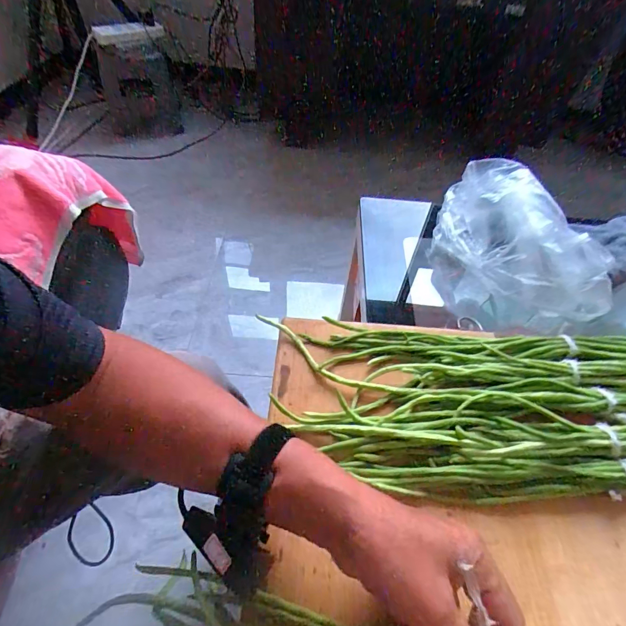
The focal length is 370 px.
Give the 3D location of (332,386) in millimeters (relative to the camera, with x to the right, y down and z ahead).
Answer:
(22, 80, 413)

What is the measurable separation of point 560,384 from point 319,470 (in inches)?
11.88

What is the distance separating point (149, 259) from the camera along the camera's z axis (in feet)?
3.747

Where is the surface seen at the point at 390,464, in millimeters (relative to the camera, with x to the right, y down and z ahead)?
(76, 147, 366)

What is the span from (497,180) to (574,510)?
1.354 ft

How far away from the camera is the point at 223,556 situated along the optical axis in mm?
278

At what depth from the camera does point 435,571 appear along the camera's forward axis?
23.8 centimetres

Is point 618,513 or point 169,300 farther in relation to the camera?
point 169,300

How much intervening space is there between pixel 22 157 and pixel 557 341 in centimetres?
78.1

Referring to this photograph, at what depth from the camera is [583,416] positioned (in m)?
0.383

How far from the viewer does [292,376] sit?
42.8cm

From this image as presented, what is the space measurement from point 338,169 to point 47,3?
1097mm

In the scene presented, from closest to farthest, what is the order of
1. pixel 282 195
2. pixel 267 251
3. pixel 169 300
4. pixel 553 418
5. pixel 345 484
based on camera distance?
pixel 345 484
pixel 553 418
pixel 169 300
pixel 267 251
pixel 282 195

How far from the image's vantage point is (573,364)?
0.420 metres

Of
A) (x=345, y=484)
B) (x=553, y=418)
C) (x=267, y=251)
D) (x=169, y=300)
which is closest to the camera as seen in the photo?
(x=345, y=484)

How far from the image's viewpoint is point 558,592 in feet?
1.030

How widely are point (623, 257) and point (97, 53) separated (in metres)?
1.580

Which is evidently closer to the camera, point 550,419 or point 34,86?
point 550,419

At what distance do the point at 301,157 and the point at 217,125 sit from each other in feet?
1.291

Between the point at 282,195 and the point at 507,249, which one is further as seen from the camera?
the point at 282,195

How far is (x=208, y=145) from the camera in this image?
1.359 metres

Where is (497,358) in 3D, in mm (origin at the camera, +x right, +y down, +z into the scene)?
(215, 51, 424)

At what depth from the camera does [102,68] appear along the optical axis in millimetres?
1255
